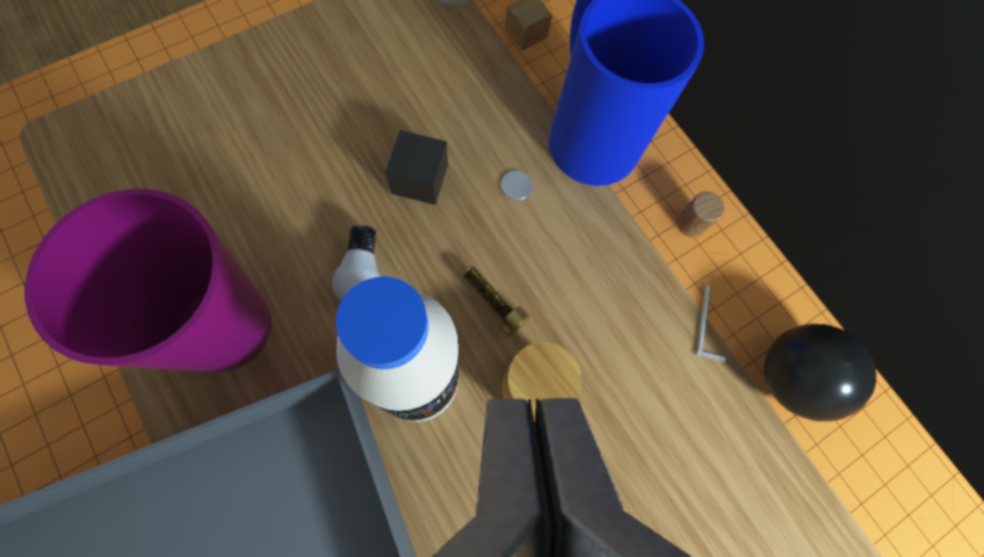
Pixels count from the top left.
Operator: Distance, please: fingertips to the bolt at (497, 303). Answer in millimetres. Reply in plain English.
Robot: Straight-line range from the fingertips to the bolt at (497, 303): 233 millimetres.
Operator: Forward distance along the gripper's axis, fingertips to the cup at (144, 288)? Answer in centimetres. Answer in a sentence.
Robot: Counting only the direction the gripper points, the cup at (144, 288) is ahead of the jaw tips by 19.3 centimetres.
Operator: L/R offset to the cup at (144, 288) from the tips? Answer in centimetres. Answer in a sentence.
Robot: The horizontal offset in the image from the tool tip to the cup at (144, 288) is 19.2 centimetres left.
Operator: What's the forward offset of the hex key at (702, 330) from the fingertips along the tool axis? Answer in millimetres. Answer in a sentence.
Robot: The forward distance from the fingertips along the gripper's pointing direction to the hex key at (702, 330) is 224 millimetres.
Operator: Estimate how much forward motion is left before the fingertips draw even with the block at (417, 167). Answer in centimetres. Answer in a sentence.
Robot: Looking down the gripper's axis, the fingertips are behind the block at (417, 167) by 25.8 centimetres.
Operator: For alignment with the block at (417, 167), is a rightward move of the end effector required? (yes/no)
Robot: No.
